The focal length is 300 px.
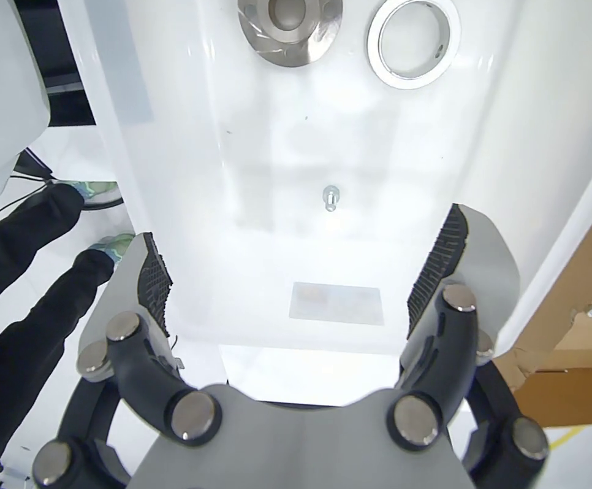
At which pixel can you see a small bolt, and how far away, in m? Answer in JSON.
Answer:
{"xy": [330, 198], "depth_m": 0.212}

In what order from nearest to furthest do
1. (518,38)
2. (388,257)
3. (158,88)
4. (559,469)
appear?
(518,38) → (158,88) → (388,257) → (559,469)

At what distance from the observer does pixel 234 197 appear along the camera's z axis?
0.229 meters

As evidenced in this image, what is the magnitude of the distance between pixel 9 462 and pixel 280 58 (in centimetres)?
554.8

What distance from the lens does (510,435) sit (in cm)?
6.6

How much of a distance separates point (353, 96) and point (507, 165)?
118 mm

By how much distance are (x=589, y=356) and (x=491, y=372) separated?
1.272 ft

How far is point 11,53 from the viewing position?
19.7cm

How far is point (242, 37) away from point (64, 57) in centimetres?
54.1

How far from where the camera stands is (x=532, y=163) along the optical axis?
0.187m

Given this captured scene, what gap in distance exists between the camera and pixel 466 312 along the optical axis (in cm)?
7.7

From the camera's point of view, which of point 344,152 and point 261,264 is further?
point 261,264

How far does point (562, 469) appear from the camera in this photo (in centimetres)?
263.2

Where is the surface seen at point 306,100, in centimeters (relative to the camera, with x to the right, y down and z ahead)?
(0.5, -9.0, 17.8)

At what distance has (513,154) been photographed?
7.27 inches

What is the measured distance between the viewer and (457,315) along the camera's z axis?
3.03 inches

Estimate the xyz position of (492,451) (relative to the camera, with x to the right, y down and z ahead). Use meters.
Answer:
(0.045, 0.048, 0.067)

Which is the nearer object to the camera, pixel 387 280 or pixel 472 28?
pixel 472 28

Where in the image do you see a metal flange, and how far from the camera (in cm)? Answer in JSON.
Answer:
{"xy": [290, 13], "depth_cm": 13.4}

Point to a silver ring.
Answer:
(415, 38)
